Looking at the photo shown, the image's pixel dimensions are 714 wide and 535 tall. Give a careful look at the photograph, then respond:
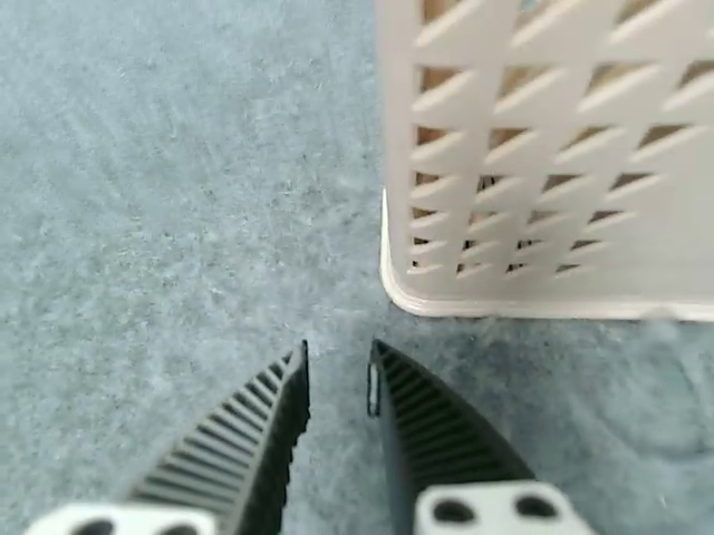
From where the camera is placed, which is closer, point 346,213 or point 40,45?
point 346,213

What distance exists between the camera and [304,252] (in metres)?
0.195

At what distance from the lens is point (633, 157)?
10.0 cm

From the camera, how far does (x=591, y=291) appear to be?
0.521 feet

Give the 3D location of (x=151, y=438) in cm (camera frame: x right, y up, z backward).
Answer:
(-7.0, -5.7, -17.3)

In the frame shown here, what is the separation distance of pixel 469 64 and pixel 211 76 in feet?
0.604

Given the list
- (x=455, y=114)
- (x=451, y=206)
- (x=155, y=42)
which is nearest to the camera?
(x=455, y=114)

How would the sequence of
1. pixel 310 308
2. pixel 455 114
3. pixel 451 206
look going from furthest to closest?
pixel 310 308
pixel 451 206
pixel 455 114

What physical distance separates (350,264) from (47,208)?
0.442 ft

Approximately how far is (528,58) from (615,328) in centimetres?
11.9

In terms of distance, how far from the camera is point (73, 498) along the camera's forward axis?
0.168 meters

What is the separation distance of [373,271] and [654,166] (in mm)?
104

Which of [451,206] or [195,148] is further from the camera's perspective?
[195,148]

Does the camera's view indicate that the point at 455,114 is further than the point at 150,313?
No

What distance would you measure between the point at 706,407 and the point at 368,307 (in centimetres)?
11.2

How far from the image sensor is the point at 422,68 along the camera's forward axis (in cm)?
8.6

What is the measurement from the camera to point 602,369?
16.5cm

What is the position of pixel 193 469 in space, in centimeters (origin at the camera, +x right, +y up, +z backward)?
(-2.7, -3.3, -8.4)

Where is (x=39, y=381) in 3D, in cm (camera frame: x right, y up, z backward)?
(-11.6, -4.0, -18.6)

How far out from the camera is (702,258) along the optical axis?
0.439 feet

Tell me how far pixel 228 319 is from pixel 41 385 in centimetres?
7.2

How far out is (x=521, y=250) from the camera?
0.449 ft

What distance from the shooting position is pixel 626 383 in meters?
0.163
